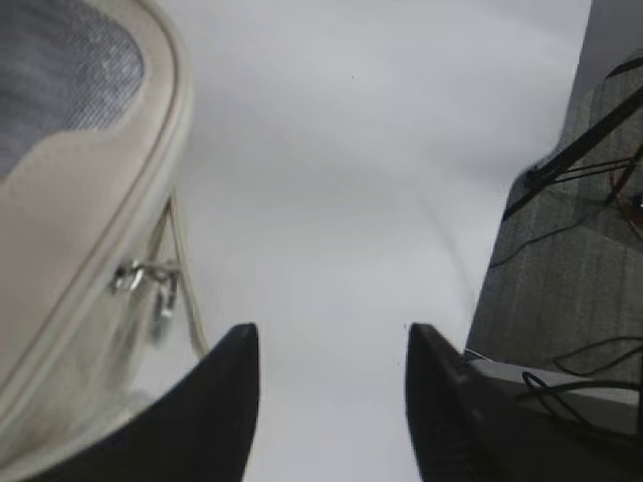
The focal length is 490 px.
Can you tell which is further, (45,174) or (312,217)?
(312,217)

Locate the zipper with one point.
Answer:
(165, 295)

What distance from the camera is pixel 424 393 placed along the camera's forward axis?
10.1cm

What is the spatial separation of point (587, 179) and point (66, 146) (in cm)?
145.1

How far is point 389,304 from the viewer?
279 mm

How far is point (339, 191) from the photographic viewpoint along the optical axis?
0.301 metres

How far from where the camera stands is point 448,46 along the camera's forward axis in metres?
0.367

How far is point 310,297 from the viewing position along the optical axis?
0.890 ft

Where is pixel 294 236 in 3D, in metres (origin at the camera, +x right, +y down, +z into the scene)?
(-0.015, 0.007, 0.284)

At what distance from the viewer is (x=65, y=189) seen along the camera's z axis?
0.415 ft

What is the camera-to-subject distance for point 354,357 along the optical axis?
0.263 meters

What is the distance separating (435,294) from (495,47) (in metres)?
0.207

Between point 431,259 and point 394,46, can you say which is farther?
point 394,46

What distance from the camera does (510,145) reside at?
1.121ft

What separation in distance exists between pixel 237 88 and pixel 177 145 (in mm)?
193

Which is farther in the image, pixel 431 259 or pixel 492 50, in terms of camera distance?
pixel 492 50

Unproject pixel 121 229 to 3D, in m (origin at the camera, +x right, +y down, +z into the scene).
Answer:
(-0.051, 0.001, 0.126)

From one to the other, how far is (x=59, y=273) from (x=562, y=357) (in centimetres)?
121.8
